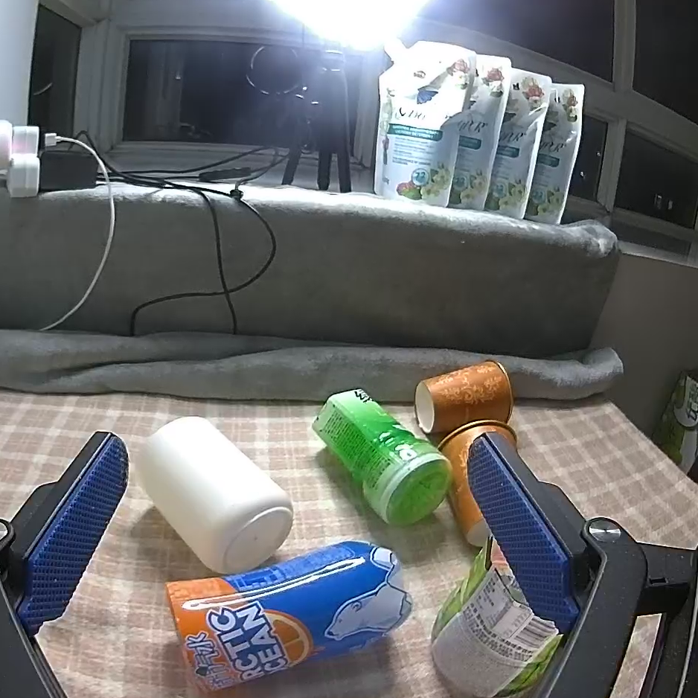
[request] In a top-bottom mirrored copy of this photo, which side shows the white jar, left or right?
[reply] Left.
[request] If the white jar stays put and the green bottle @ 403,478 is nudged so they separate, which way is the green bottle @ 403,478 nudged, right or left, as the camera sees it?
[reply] Right.
